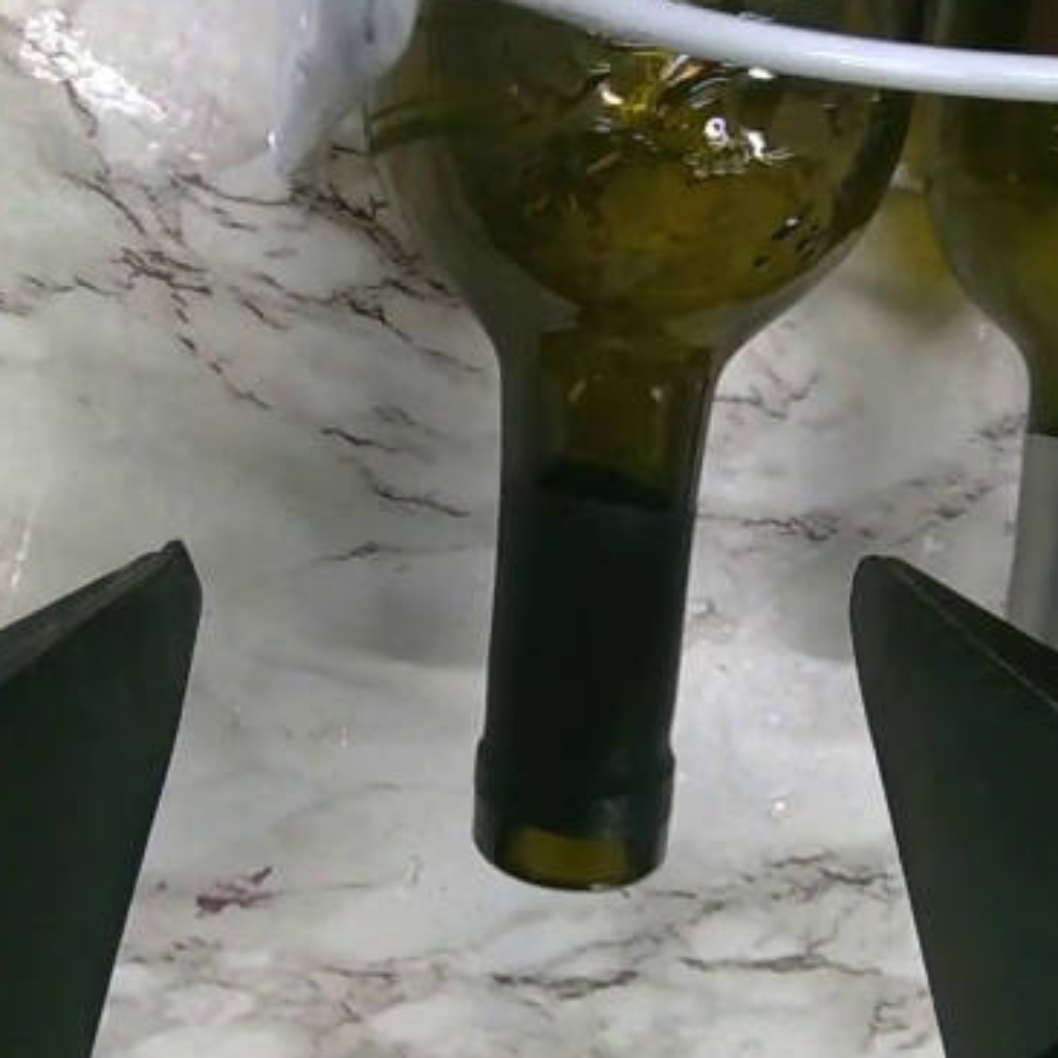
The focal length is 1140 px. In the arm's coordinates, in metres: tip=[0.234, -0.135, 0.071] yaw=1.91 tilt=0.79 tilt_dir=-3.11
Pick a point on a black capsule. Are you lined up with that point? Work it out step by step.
Black capsule: at (591, 634)
Going straight down, the gripper lands at: (506, 566)
Offset right in the image ≈ 0.011 m
Offset up in the image ≈ -0.009 m
Image right, in the arm's axes = (cos(yaw), sin(yaw)) = (cos(1.91), sin(1.91)) = (-0.333, 0.943)
Image up, in the arm's axes = (-sin(yaw), cos(yaw)) = (-0.943, -0.333)
Move = offset right × image right + offset up × image up = 0.011 × (-0.333, 0.943) + (-0.009) × (-0.943, -0.333) = (0.005, 0.013) m
Target = tip + move = (0.234, -0.135) + (0.005, 0.013) = (0.239, -0.122) m
Length of the move = √(0.005² + 0.013²) = 0.014 m
Lined up (within 0.02 m)? 0.014 < 0.02, so yes
